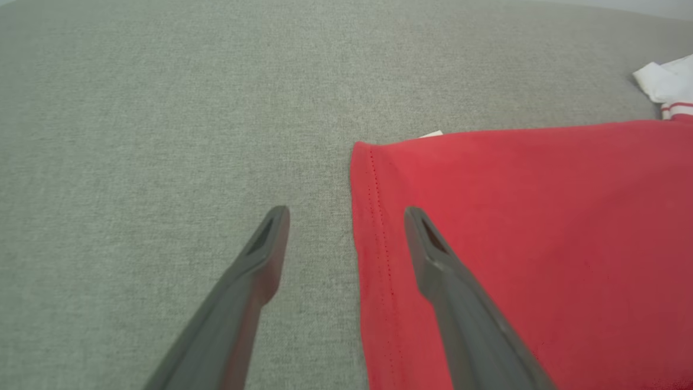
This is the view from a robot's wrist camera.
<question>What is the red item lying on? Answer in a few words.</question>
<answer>A grey surface</answer>
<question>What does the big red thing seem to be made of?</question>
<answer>It seems to be made of soft cloth.</answer>
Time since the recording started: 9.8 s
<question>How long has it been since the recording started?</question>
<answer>It has been 9.8 seconds since the recording started.</answer>
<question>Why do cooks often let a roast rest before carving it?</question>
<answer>Resting helps the meat hold on to its juices when it is cut.</answer>
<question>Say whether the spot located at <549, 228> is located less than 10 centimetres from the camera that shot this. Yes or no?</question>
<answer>No</answer>
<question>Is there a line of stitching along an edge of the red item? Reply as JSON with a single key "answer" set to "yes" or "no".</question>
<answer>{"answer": "yes"}</answer>
